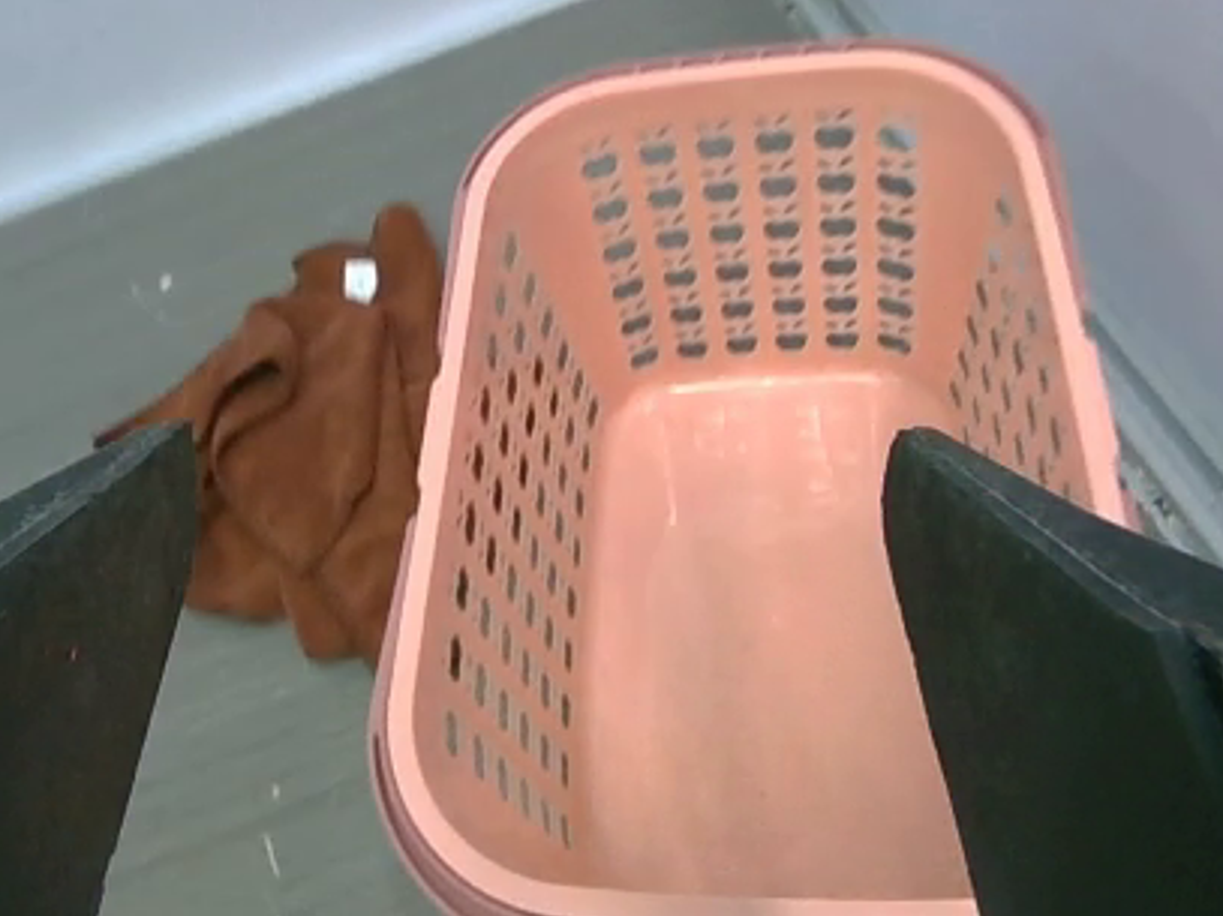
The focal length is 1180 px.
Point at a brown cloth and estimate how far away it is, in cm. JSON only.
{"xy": [304, 409], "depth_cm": 52.8}
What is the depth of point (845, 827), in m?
0.422
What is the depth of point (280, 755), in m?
0.488
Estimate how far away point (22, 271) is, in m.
0.701
